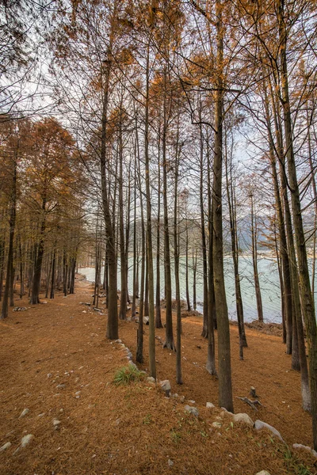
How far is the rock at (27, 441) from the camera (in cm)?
208.9
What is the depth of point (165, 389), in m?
3.189
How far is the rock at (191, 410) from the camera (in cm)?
260.5
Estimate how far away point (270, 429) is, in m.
2.373
